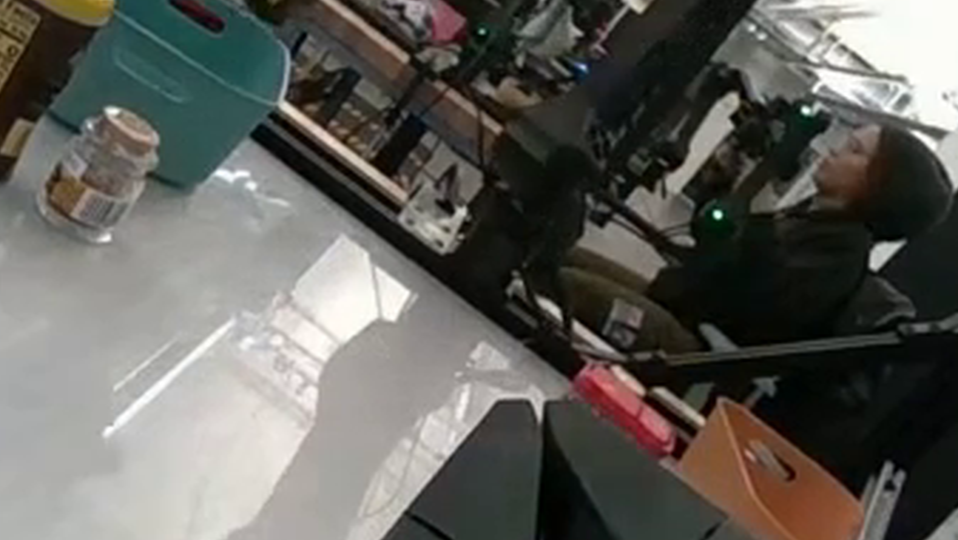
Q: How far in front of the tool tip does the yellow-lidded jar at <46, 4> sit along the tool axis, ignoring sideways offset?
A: around 0.325 m
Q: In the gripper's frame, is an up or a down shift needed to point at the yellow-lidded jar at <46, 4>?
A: up
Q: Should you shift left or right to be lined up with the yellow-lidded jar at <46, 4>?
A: left
